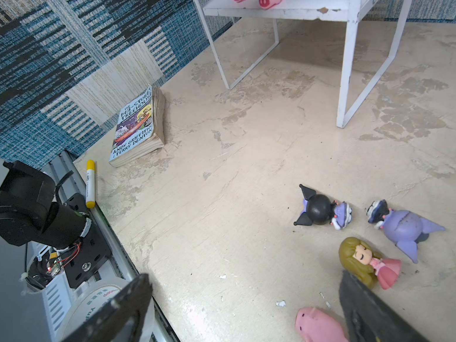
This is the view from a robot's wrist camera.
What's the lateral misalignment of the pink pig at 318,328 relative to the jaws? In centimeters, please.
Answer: Right by 7.2 centimeters
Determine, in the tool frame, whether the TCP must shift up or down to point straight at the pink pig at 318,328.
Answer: Down
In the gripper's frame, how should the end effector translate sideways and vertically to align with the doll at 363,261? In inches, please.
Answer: Right by 4.9 inches and down by 3.2 inches
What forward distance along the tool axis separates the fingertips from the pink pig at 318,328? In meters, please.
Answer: 0.047 meters
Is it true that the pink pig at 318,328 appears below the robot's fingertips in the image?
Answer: Yes
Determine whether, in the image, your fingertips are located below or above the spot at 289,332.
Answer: Above
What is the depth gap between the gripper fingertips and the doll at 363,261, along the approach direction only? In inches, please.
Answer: 3.2 inches
